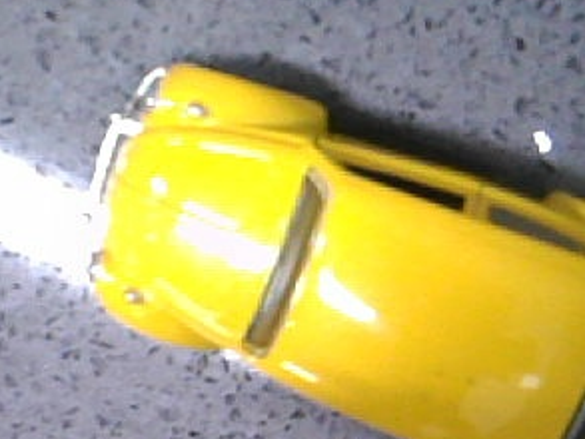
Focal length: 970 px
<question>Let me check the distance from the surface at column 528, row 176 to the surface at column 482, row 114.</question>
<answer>1.4 centimeters.</answer>
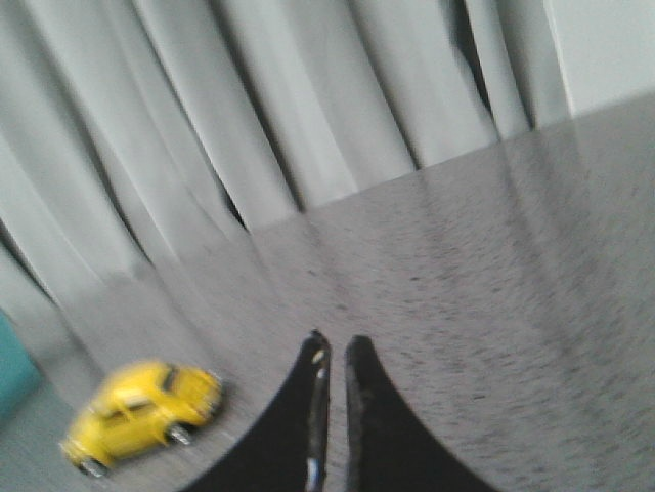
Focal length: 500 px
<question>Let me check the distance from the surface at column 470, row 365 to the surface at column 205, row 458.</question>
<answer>16.0 centimeters.</answer>
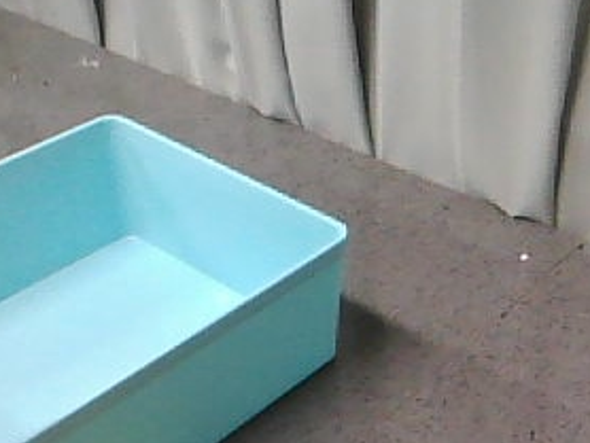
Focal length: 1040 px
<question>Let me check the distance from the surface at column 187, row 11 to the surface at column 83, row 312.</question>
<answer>35.5 centimeters.</answer>
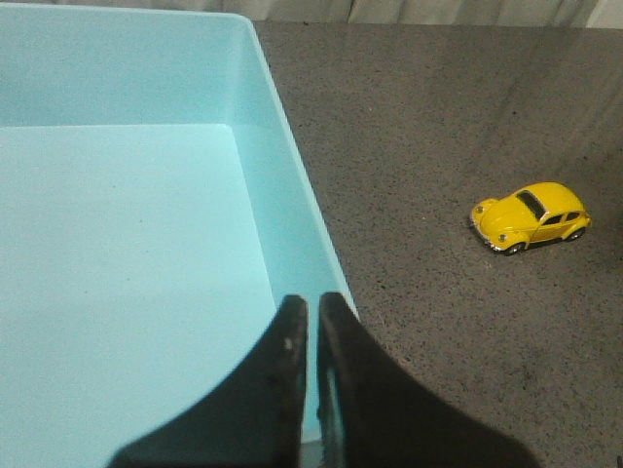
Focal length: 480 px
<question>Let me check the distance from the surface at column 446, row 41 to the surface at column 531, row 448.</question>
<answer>52.1 centimeters.</answer>
